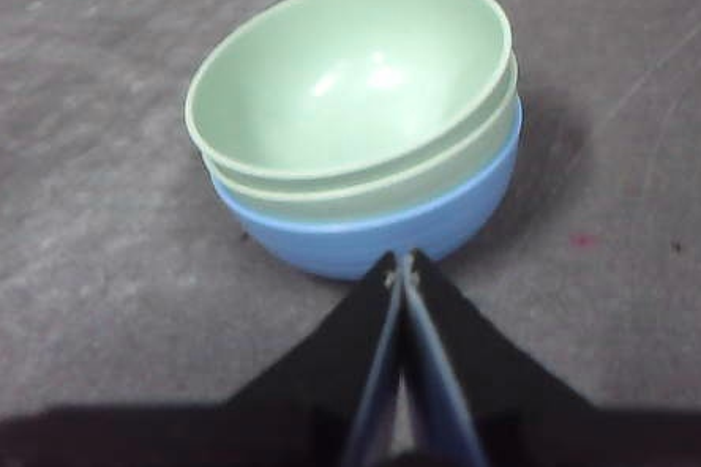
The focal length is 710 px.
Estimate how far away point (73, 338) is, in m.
0.310
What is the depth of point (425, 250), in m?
0.270
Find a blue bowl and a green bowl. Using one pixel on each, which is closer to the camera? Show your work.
Blue bowl: pixel (340, 248), depth ≈ 26.0 cm
Green bowl: pixel (362, 74), depth ≈ 35.4 cm
Compare the depths: 26.0 < 35.4
Closer to the camera: blue bowl
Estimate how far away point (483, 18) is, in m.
0.301
